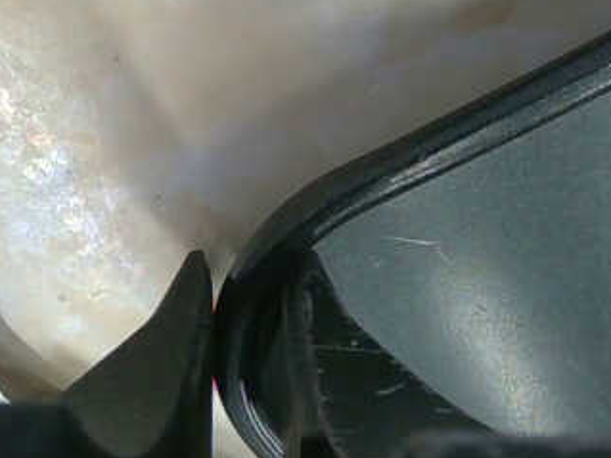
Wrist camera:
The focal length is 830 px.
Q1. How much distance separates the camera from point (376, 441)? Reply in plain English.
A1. About 3.0 in from the camera.

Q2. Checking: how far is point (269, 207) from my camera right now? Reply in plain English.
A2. 5.8 in, roughly.

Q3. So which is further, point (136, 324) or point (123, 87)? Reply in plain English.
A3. Point (136, 324) lies farther out.

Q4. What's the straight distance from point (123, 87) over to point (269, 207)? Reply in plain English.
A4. About 1.3 in.

